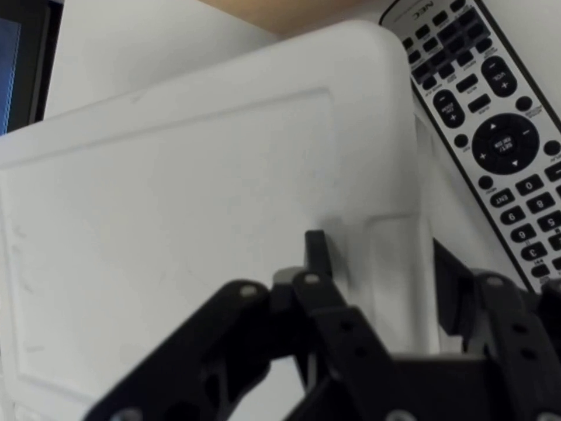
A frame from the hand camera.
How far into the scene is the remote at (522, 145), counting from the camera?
21.1cm from the camera.
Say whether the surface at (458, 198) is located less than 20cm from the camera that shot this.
nope
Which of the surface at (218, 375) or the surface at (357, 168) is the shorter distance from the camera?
The surface at (218, 375) is the nearer one.
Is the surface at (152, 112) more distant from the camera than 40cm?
nope
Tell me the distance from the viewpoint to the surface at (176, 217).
It's roughly 20.7cm from the lens.
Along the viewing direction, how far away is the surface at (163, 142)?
Roughly 20.5cm from the viewpoint.
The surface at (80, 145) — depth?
About 24.1cm from the camera.
